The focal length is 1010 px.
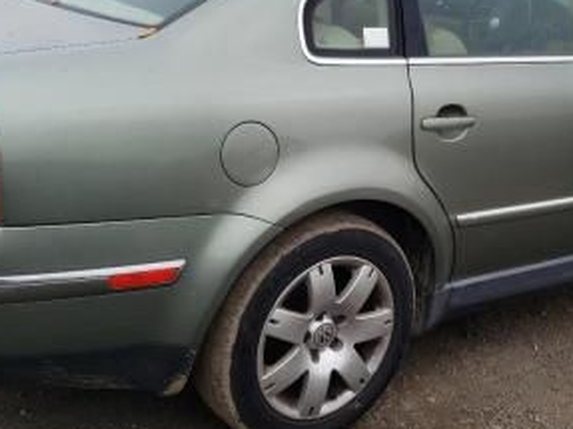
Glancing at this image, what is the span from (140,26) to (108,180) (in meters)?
0.49

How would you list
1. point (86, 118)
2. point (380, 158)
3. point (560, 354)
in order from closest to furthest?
1. point (86, 118)
2. point (380, 158)
3. point (560, 354)

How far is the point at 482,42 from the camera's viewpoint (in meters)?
3.14

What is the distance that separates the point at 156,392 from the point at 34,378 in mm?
336

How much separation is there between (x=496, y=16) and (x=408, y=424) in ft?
4.39

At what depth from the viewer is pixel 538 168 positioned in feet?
10.6

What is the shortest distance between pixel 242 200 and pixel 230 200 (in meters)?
0.03

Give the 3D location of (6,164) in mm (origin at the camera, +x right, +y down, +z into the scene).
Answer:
(-629, -114, 2319)

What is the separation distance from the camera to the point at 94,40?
8.44ft

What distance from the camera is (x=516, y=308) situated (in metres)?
4.05

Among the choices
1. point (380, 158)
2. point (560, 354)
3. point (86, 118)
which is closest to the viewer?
point (86, 118)

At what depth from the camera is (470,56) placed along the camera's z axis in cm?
308

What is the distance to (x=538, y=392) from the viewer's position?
342cm

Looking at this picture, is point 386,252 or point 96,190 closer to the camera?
point 96,190

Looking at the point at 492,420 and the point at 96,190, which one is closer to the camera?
the point at 96,190

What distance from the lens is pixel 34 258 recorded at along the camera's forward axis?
239cm

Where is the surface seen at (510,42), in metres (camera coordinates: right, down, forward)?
(0.73, -0.56, 3.22)

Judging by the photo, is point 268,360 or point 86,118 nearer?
point 86,118

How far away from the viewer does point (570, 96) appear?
129 inches

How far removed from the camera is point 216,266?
2.58 metres

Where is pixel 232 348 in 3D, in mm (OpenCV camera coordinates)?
(-142, 356, 2725)

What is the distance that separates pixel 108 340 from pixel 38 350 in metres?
0.17

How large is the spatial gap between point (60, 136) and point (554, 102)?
1.65m
